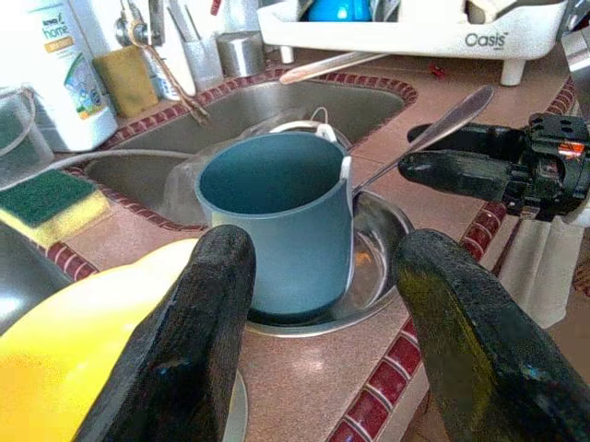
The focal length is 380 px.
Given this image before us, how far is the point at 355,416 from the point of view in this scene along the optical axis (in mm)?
181

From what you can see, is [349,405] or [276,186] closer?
[349,405]

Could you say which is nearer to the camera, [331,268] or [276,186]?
[331,268]

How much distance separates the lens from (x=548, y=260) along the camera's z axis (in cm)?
62.4

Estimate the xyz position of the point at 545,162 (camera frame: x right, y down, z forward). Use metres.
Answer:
(0.143, -0.032, 0.216)

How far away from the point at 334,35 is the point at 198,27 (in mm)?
252

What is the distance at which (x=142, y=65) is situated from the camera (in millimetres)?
574

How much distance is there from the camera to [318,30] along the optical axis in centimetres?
60.2

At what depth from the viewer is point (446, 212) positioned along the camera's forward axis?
0.957 feet

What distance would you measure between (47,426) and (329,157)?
0.631ft

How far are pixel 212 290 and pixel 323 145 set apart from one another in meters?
0.158

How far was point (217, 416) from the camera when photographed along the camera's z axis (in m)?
0.067

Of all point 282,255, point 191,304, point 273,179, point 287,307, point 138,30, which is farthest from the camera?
point 138,30

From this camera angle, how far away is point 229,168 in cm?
22.4

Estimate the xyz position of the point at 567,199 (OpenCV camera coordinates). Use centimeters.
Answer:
(15.5, -1.0, 21.4)

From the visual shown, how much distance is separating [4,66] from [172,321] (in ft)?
1.728

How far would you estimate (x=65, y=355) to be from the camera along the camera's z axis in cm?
18.9

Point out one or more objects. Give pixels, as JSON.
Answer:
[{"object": "mug", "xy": [277, 212]}]
